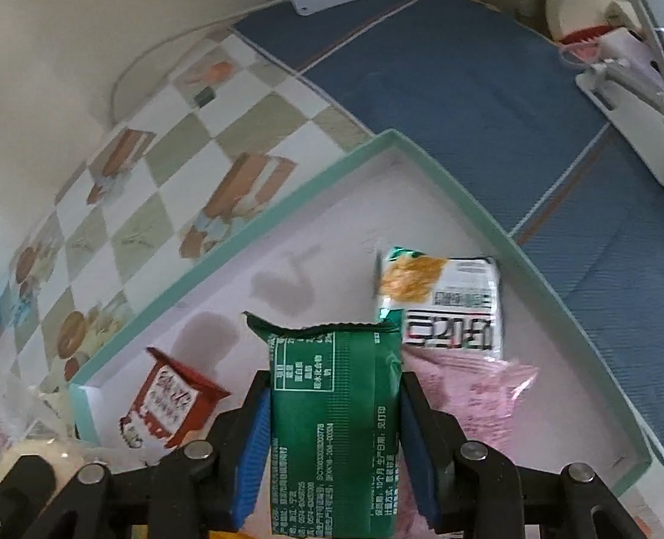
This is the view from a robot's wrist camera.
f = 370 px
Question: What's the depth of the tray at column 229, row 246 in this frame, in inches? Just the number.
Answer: 8.6

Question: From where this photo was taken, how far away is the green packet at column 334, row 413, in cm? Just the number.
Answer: 10.3

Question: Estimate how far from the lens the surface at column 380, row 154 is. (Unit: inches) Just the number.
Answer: 8.5

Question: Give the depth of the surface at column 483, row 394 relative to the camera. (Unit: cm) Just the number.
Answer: 13.6

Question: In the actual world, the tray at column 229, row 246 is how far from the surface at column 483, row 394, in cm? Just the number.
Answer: 16.2

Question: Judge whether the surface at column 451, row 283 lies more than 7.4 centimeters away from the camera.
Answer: yes

